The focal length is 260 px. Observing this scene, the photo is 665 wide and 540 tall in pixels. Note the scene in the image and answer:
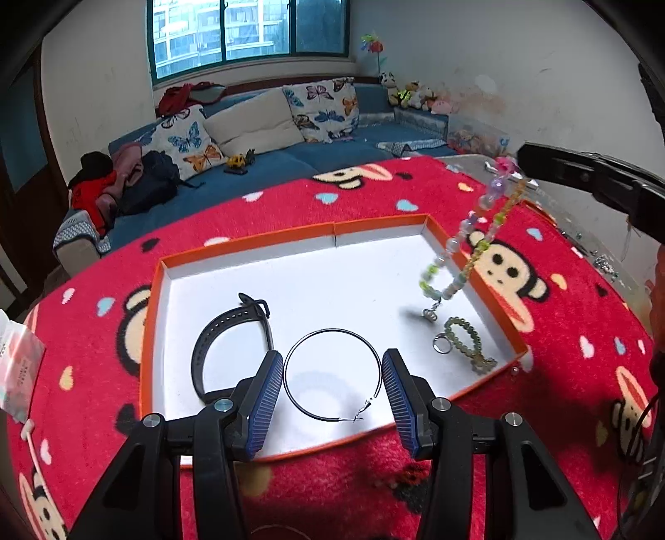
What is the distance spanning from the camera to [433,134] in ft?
5.365

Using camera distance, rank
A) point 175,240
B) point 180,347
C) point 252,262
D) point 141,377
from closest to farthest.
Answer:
point 141,377 → point 180,347 → point 252,262 → point 175,240

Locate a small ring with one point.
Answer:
(442, 345)

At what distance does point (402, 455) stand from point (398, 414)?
9.7 cm

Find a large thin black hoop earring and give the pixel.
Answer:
[333, 332]

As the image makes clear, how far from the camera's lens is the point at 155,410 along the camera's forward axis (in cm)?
13.9

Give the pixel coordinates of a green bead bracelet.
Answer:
(461, 332)

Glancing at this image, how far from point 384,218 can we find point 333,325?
0.133 m

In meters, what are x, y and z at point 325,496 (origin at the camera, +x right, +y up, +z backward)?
(-0.005, -0.136, -0.127)

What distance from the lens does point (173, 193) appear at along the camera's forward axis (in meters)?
1.013

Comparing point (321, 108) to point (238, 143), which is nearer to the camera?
point (238, 143)

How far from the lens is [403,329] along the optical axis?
21.3 cm

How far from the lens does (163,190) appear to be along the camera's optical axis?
95.1 centimetres

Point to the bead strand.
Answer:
(457,245)

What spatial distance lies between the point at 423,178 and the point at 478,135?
1.577m

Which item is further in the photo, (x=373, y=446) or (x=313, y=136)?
(x=313, y=136)

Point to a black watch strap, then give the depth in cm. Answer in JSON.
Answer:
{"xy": [216, 332], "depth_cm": 19.5}

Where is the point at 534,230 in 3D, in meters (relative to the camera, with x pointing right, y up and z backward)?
(0.342, 0.100, -0.326)

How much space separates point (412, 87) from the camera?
1.647m

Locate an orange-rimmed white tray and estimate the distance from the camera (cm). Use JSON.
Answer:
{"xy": [245, 245], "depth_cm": 24.1}

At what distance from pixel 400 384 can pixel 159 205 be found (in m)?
1.313

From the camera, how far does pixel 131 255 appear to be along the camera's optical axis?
0.890 ft

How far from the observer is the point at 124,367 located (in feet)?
0.567
